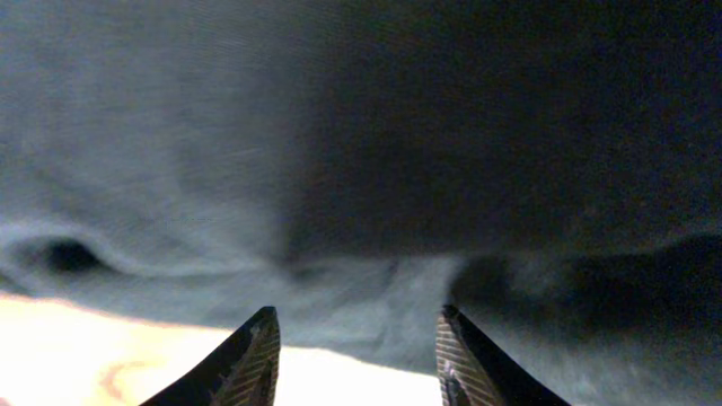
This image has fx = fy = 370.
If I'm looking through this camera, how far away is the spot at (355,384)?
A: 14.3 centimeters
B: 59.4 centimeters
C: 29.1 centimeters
A
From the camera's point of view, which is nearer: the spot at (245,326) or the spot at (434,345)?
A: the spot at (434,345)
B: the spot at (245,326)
B
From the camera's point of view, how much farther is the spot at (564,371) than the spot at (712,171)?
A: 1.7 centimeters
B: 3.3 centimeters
B
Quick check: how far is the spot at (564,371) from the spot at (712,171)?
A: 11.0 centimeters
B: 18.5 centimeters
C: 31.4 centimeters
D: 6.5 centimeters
D
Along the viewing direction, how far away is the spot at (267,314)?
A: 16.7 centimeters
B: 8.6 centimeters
B
